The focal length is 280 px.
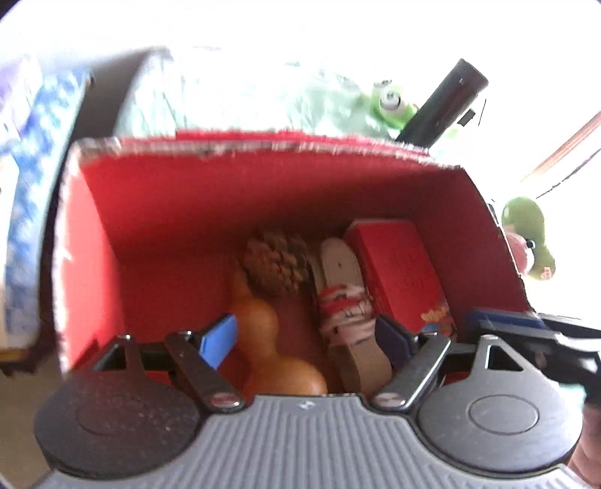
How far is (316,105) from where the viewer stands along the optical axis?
40.2 cm

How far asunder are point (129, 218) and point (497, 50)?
2.741 feet

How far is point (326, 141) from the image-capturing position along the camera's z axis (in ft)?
0.504

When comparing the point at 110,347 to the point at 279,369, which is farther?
the point at 279,369

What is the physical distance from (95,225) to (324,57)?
53.4 centimetres

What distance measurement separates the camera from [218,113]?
12.27 inches

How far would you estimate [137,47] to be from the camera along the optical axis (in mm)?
321

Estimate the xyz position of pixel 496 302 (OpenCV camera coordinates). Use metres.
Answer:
(0.174, 0.047, 0.215)

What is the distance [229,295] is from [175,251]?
5.5cm

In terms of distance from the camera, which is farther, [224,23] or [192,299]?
[224,23]

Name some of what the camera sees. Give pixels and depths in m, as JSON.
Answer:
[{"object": "orange gourd", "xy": [263, 339], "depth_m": 0.179}, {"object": "red cardboard box", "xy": [113, 233], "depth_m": 0.150}, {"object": "pine cone", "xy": [276, 263], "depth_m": 0.207}, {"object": "green frog toy", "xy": [391, 104], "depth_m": 0.420}, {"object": "red-patterned strap", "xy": [346, 301], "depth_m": 0.220}, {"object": "pale green bedcover", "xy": [233, 102], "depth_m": 0.332}]

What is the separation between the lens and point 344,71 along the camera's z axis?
509mm

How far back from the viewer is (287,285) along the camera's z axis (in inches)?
8.27

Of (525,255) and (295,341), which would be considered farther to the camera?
(525,255)

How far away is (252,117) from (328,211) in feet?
0.651

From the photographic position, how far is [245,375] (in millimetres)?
188

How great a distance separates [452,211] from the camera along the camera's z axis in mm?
249

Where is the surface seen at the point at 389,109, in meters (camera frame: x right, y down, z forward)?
(0.139, -0.242, 0.423)
